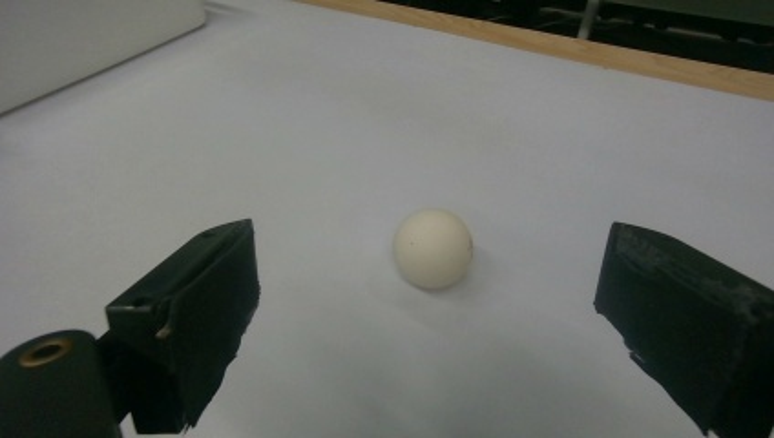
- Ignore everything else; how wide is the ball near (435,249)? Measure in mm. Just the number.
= 39
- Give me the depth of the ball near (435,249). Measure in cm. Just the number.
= 18.6
